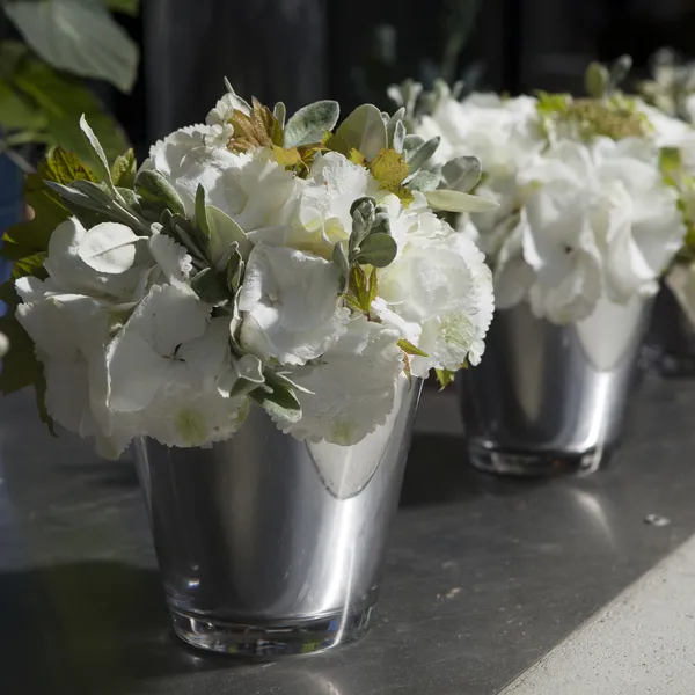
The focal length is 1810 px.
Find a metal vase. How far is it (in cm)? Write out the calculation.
Pixel: (275, 533)
Edges: (166, 591), (407, 454)
Apparent size = √((407 − 166)² + (591 − 454)²) = 277 px
Physical size ≈ 12.2 cm
Distance from the camera = focal length × physical size ÷ apparent size = 1810 × 12.2 ÷ 277 = 79.7 cm
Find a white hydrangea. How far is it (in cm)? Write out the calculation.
Pixel: (253, 290)
Edges: (23, 324), (478, 251)
Apparent size = √((478 − 23)² + (324 − 251)²) = 461 px
Physical size ≈ 19.0 cm
Distance from the camera = focal length × physical size ÷ apparent size = 1810 × 19.0 ÷ 461 = 74.6 cm
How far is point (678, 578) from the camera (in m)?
0.91
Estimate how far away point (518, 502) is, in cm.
103.3
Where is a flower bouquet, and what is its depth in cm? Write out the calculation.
Pixel: (561, 260)
Edges: (554, 468), (592, 65)
Apparent size = √((592 − 554)² + (468 − 65)²) = 405 px
Physical size ≈ 22.7 cm
Distance from the camera = focal length × physical size ÷ apparent size = 1810 × 22.7 ÷ 405 = 101.4 cm
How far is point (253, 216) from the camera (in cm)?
75.0
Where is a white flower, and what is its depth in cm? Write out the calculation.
Pixel: (598, 226)
Edges: (561, 321), (630, 140)
Apparent size = √((630 − 561)² + (321 − 140)²) = 194 px
Physical size ≈ 10.6 cm
Distance from the camera = focal length × physical size ÷ apparent size = 1810 × 10.6 ÷ 194 = 98.9 cm
